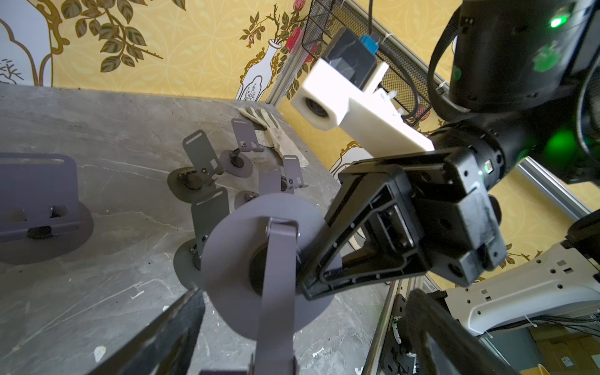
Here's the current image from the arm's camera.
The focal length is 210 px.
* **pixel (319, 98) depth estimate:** 10.2 cm
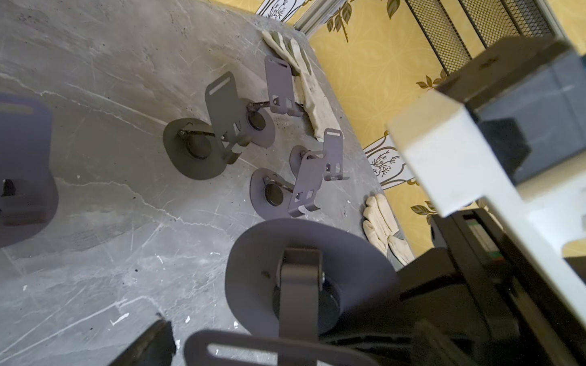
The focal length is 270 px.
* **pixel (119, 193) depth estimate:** 26.3 cm
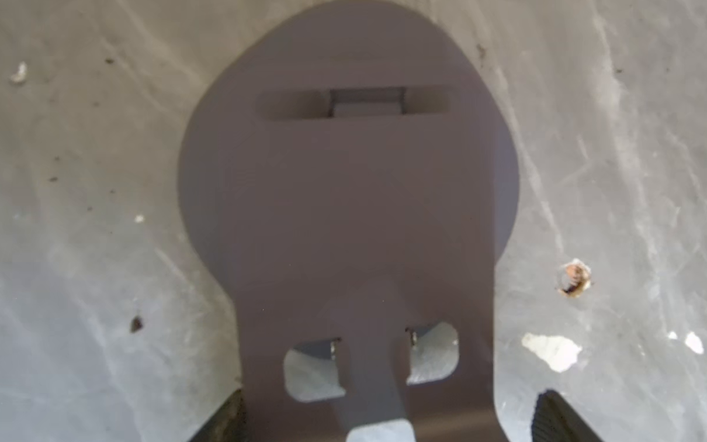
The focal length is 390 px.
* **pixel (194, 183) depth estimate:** 9.6 cm
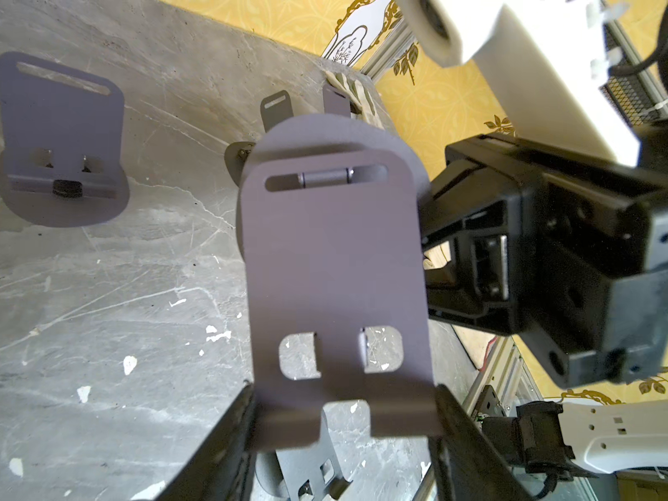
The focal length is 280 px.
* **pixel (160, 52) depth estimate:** 35.4 cm
